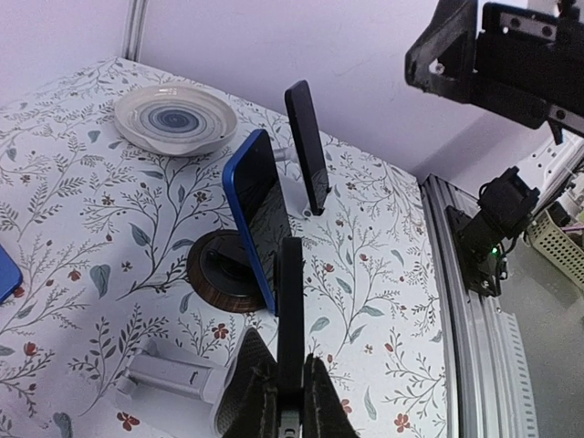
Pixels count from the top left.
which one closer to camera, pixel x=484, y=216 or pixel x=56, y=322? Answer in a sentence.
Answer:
Between pixel x=484, y=216 and pixel x=56, y=322, the one that comes first in depth is pixel x=56, y=322.
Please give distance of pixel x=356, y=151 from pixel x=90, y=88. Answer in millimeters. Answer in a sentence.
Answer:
The vector from pixel x=356, y=151 to pixel x=90, y=88 has a length of 502 mm.
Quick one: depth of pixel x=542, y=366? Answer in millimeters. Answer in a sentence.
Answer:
The range from the camera to pixel x=542, y=366 is 325 mm.
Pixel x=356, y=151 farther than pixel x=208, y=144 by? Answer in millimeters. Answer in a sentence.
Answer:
The distance from the camera to pixel x=356, y=151 exceeds that to pixel x=208, y=144 by 195 mm.
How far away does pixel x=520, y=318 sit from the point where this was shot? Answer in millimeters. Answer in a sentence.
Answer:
In this image, the depth of pixel x=520, y=318 is roughly 388 mm.
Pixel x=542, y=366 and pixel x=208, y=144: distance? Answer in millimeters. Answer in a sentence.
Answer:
Pixel x=542, y=366 and pixel x=208, y=144 are 587 mm apart.
